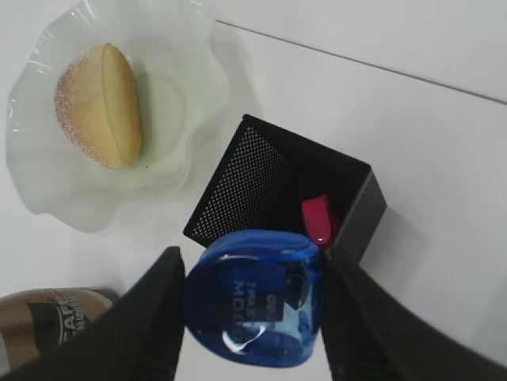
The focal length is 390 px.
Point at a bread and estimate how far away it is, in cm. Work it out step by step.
Position in the image: (96, 101)
Edge pixels: (89, 51), (103, 164)
Size in the image = √((103 - 89)² + (164 - 51)²) = 114 px
True size ≈ 10.0 cm
Distance = focal length · true size / size in the image = 390 · 10.0 / 114 = 34.2 cm
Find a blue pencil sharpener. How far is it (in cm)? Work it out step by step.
Position in the image: (254, 286)
Edge pixels: (185, 292), (322, 302)
Size in the image = √((322 - 185)² + (302 - 292)²) = 137 px
True size ≈ 3.6 cm
Distance = focal length · true size / size in the image = 390 · 3.6 / 137 = 10.2 cm
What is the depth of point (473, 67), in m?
0.27
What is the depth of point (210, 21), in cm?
31.2
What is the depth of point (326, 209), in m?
0.25
